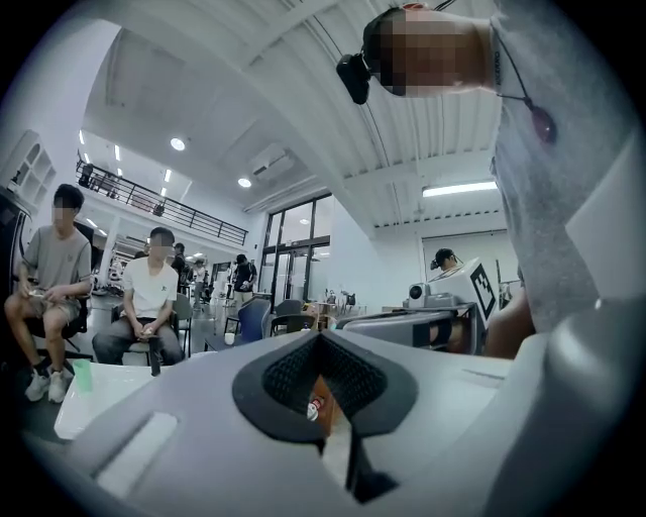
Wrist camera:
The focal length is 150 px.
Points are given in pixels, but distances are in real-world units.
Between the point at (224, 250) and the point at (265, 194), how far is it? Use a full sentence.
Answer: Between the point at (265, 194) and the point at (224, 250), the distance is 3.11 m.
Please give distance of the point at (419, 204) from the point at (378, 288). Use a full sentence.
Answer: Measured point to point, the point at (419, 204) and the point at (378, 288) are 2.06 m apart.
In this image, which is closer: the point at (278, 221) or the point at (419, 204)? Use a full sentence.
Answer: Comparing the point at (278, 221) with the point at (419, 204), the nearer to the camera is the point at (419, 204).
Tell me the distance between the camera and the point at (378, 288). Use a full sentence.
Answer: The point at (378, 288) appears at a camera distance of 3.41 m.
Tell which is farther away: the point at (259, 168) or the point at (443, 232). Use a full sentence.
Answer: Of the point at (259, 168) and the point at (443, 232), the more distant from the viewpoint is the point at (259, 168).
What's the depth of the point at (224, 250) in this frame? Use a full sentence.
Answer: The point at (224, 250) has a depth from the camera of 6.08 m.
